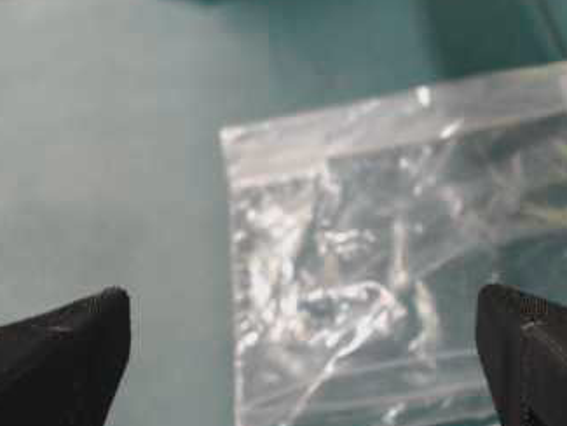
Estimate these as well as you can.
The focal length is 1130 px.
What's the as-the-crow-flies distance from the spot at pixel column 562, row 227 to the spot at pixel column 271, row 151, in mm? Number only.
151
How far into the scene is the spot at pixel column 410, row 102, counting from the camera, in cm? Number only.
56.4
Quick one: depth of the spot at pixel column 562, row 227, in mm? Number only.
482
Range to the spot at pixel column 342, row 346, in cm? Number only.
46.0
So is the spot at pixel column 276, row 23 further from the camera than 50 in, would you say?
no
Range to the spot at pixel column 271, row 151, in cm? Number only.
55.9
